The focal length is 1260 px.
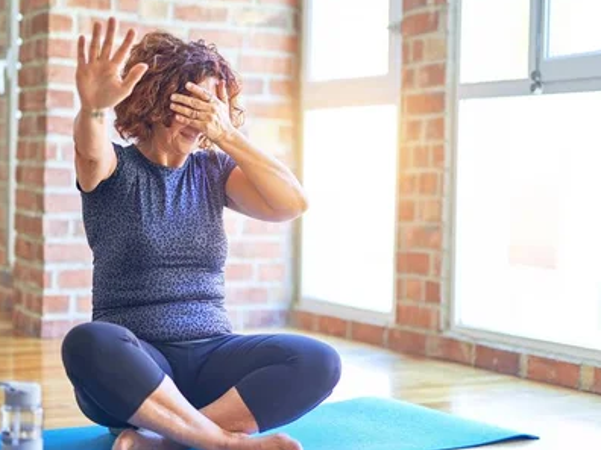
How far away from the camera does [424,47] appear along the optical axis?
14.9ft

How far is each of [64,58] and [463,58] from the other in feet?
4.95

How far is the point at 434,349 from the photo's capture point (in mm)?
4474

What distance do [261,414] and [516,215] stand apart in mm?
1738

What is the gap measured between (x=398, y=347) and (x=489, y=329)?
1.59 ft

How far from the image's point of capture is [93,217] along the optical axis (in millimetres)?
2791

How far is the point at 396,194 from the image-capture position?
15.4 feet

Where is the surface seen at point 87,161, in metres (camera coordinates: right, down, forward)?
(-0.45, -0.14, 2.68)

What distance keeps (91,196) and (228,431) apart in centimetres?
60

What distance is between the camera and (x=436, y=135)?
4468 mm

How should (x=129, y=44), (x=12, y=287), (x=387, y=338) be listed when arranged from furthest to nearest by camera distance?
1. (x=12, y=287)
2. (x=387, y=338)
3. (x=129, y=44)

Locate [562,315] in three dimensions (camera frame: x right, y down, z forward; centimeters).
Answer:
(83, 29, 400)

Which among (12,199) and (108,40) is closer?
(108,40)

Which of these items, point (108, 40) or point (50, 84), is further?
point (50, 84)

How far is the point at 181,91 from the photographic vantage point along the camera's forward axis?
2.74 m

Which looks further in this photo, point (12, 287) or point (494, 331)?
point (12, 287)

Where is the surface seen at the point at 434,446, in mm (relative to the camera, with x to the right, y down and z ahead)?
(317, 523, 2965)

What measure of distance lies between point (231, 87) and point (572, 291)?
158 centimetres

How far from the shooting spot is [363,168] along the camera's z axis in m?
5.01

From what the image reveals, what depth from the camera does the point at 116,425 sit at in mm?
2817

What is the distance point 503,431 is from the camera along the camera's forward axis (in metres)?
3.11

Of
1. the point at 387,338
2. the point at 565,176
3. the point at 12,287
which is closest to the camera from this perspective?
the point at 565,176

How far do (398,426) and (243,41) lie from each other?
2425 millimetres
